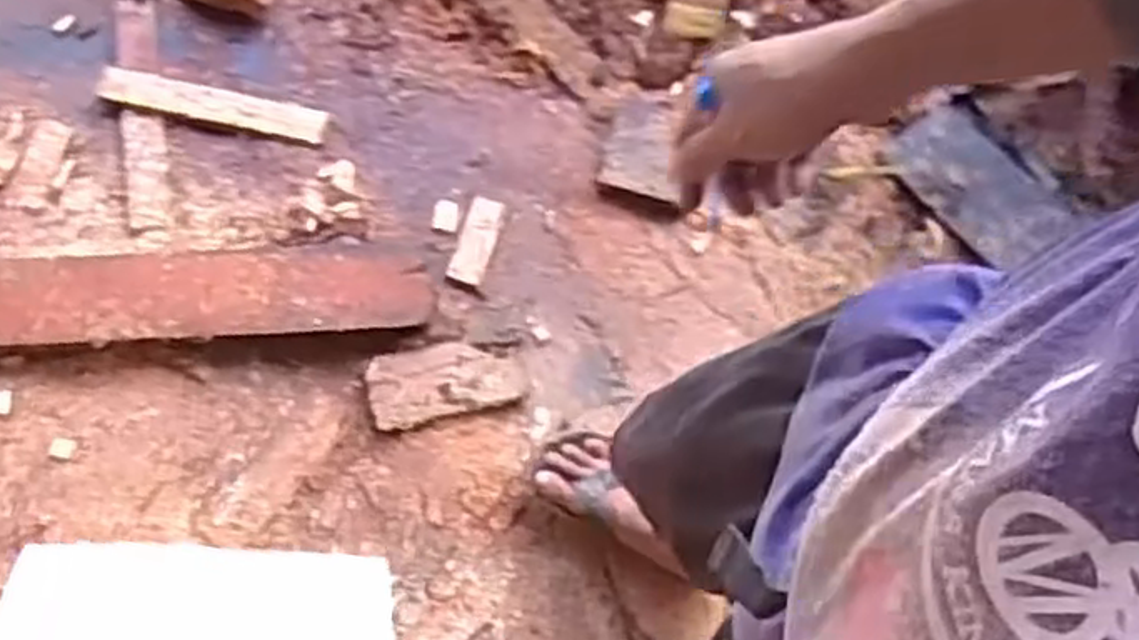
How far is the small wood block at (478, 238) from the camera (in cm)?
140.6
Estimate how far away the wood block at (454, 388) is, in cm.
135.1
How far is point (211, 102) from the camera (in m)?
1.42
